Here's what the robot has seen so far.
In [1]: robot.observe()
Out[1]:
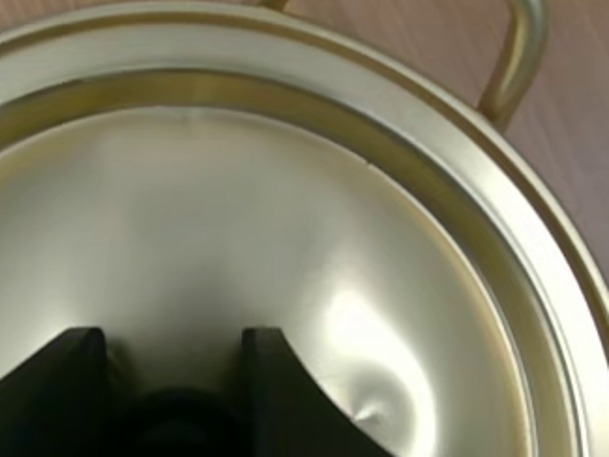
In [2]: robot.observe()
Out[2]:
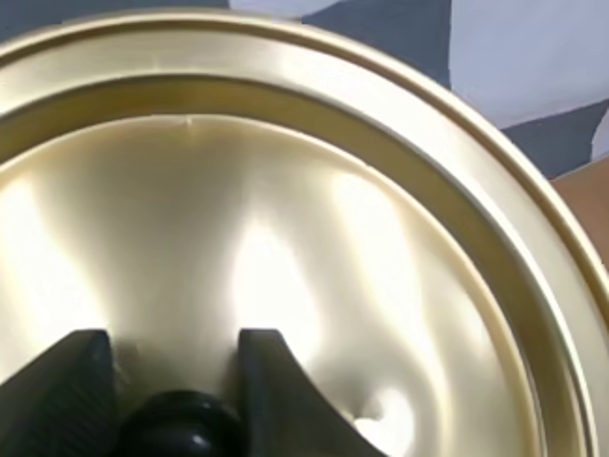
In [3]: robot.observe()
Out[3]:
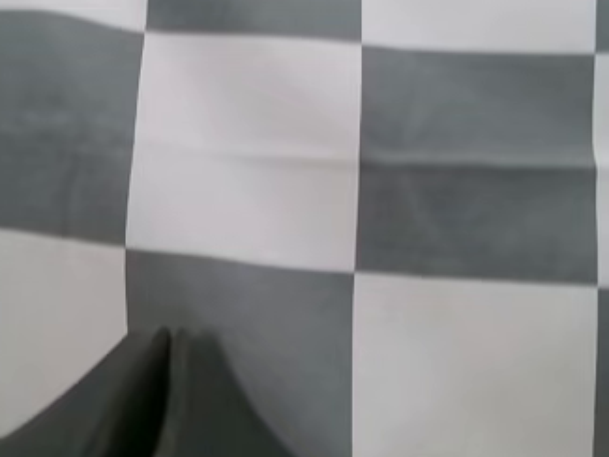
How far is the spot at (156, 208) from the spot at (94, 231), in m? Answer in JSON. {"value_m": 0.05}
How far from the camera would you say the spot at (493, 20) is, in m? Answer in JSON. {"value_m": 0.50}
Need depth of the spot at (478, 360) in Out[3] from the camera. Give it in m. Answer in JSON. {"value_m": 0.49}
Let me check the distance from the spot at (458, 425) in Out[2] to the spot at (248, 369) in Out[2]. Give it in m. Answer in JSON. {"value_m": 0.05}
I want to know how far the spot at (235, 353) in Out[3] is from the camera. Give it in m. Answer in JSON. {"value_m": 0.49}
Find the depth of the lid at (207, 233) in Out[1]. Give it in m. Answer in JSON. {"value_m": 0.14}
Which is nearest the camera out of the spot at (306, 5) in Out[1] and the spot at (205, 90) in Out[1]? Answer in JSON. {"value": "spot at (205, 90) in Out[1]"}
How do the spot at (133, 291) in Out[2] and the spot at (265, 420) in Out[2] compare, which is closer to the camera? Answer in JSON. {"value": "spot at (265, 420) in Out[2]"}
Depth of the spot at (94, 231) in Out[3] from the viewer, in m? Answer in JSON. {"value_m": 0.50}
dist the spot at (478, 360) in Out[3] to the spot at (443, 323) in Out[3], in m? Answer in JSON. {"value_m": 0.03}
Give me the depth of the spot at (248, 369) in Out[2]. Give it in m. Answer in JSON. {"value_m": 0.11}
